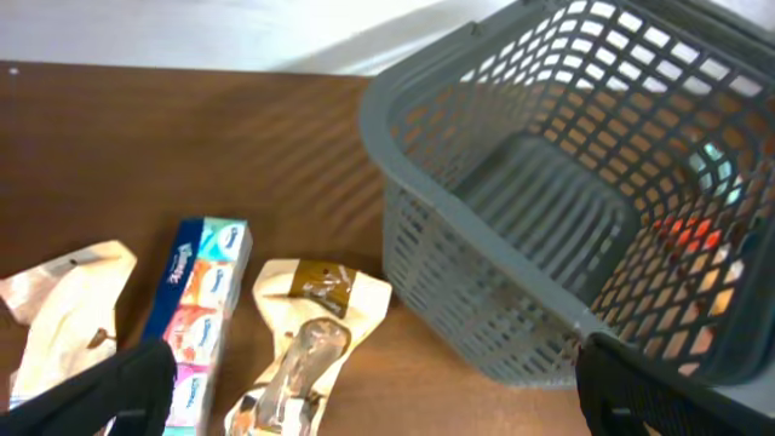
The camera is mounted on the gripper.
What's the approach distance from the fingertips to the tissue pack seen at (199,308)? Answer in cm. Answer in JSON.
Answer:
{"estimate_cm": 24.4}
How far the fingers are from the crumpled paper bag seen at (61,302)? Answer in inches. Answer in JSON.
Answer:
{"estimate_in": 16.8}
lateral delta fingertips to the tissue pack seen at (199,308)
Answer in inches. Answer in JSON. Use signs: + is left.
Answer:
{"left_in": 7.5}
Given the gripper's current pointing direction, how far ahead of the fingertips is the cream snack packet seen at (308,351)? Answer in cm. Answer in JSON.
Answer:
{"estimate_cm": 23.2}
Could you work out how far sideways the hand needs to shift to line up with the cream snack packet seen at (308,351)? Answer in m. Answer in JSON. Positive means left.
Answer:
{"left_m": 0.082}
